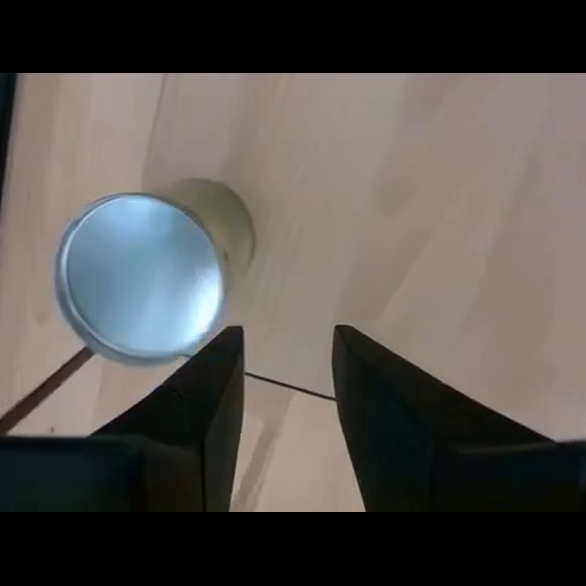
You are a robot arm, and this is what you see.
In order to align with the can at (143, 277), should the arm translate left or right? left
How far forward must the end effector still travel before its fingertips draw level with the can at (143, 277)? 63 mm
